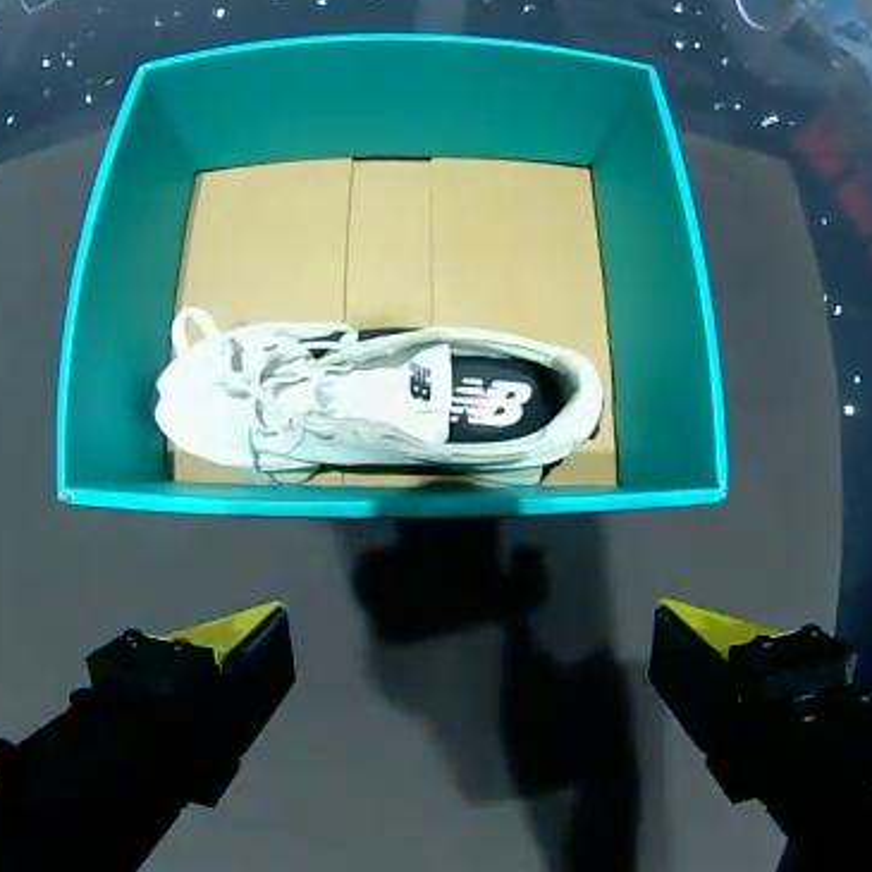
Is the shoe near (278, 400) too wide for a parallel gripper with a 3 cm stroke?
[1] Yes
[2] No

1

Using the shoe as the anchor, which vertical direction in the image is the teal shoebox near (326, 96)? Pick up or down.
[1] down
[2] up

2

Centring the shoe horizontally in the frame: does it need to travel right or left?
[1] right
[2] left

1

